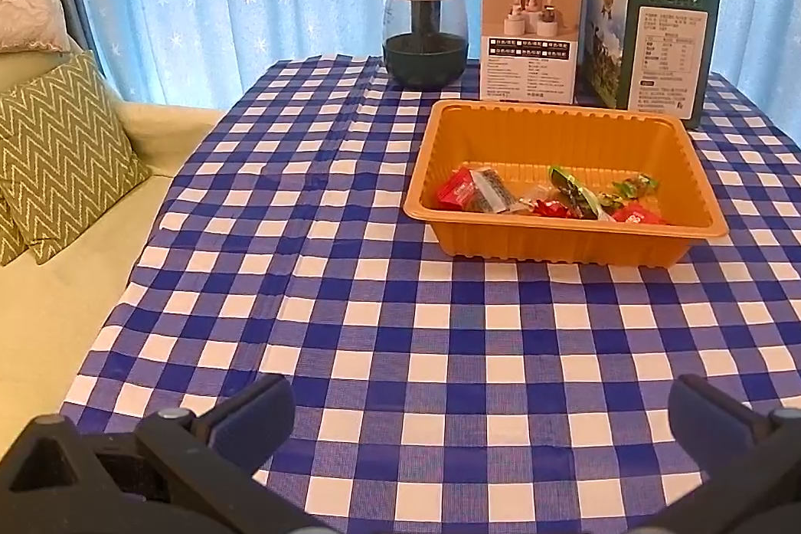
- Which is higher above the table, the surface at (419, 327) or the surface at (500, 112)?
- The surface at (500, 112).
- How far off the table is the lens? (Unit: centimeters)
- 32.8 centimeters.
